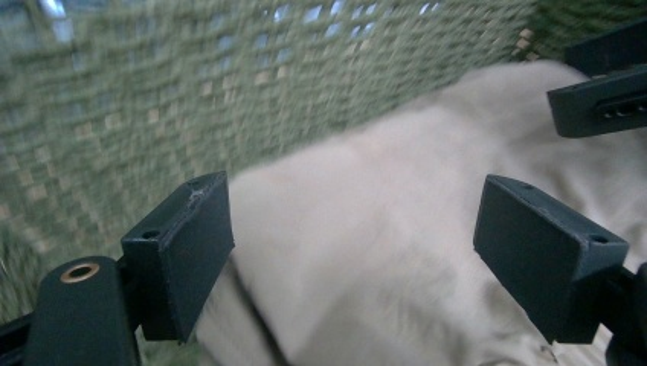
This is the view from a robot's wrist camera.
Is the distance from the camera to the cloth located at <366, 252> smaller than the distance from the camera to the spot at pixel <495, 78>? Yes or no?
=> Yes
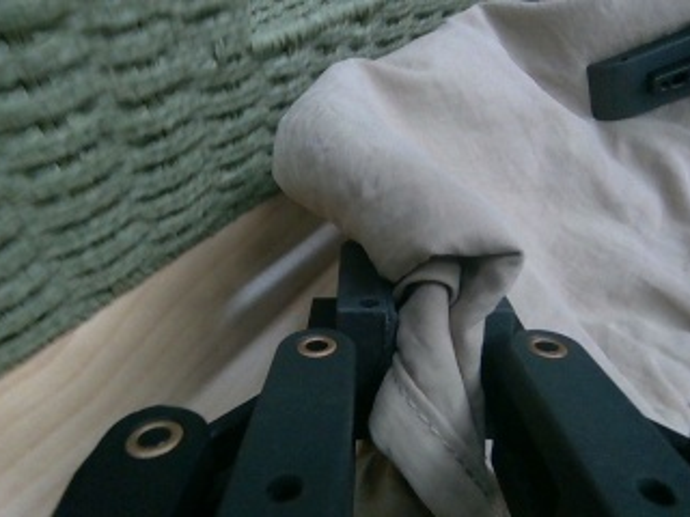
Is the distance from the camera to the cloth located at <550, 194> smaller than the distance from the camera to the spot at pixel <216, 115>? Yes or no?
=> No
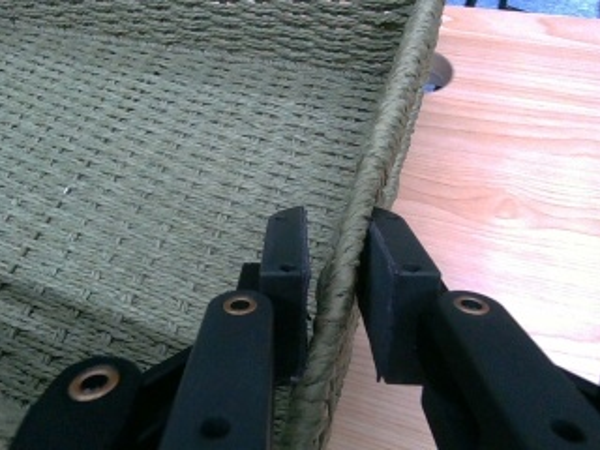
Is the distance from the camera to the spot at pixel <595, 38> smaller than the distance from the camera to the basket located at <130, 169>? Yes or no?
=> No
